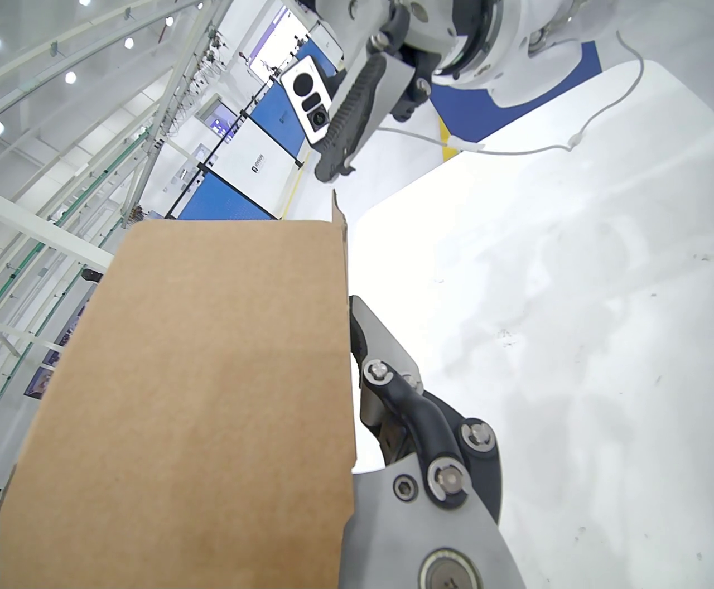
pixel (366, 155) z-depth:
106.0 inches
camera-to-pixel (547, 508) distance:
8.6 inches
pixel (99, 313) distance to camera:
2.8 inches
